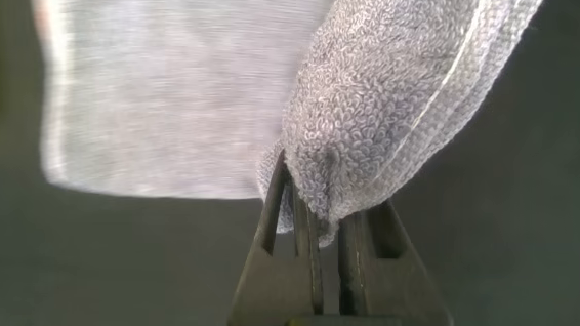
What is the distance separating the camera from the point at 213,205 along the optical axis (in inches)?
9.19

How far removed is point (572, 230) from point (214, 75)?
29.2cm

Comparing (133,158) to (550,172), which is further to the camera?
(550,172)

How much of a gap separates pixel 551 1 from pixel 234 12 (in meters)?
0.204

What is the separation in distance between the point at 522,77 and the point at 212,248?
246 mm

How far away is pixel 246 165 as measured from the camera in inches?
8.87

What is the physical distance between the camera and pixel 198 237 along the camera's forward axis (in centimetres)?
23.8

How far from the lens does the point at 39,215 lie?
228 mm

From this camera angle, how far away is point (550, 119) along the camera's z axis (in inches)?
9.13

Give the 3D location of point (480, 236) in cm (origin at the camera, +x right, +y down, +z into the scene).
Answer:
(14.6, 5.6, 25.2)

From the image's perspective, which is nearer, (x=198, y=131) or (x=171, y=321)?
(x=198, y=131)

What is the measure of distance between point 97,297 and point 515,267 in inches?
12.77

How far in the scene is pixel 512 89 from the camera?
224mm

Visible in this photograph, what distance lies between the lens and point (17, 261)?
23.6cm

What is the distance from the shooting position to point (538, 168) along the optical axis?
0.789 ft

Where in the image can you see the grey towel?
(399, 93)

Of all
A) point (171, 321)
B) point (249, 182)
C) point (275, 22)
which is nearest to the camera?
point (275, 22)

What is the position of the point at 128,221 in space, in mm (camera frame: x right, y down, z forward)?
(-113, 41, 232)
